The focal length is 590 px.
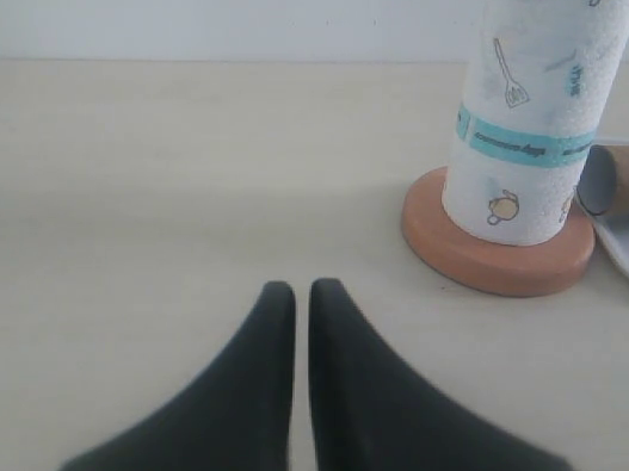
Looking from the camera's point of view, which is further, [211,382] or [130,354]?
[130,354]

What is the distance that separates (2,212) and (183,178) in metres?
0.132

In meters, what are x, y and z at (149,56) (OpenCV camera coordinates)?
(-0.187, -0.203, 0.653)

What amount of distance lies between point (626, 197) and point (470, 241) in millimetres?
113

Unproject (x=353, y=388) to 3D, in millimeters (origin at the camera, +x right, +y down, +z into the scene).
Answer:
(5, 19, 77)

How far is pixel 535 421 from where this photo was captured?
311 mm

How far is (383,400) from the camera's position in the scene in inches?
2.91

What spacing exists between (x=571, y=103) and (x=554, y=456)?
180 mm

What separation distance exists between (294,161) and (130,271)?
177 millimetres

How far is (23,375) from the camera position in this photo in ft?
1.050

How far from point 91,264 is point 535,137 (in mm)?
287

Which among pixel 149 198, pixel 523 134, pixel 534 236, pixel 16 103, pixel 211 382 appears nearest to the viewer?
pixel 211 382

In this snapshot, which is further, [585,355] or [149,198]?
[149,198]

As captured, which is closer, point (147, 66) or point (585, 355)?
point (585, 355)

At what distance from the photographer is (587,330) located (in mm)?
362

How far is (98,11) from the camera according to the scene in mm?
615

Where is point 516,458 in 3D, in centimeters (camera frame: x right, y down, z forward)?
(1.9, 2.1, 5.9)

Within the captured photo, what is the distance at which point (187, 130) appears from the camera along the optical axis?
0.536m

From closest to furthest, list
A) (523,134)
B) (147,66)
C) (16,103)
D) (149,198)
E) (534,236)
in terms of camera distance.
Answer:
(523,134) → (534,236) → (149,198) → (16,103) → (147,66)

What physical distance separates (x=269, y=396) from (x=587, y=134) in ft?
1.047

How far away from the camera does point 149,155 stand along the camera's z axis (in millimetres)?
498

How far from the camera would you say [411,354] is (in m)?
0.341

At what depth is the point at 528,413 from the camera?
31.5 centimetres
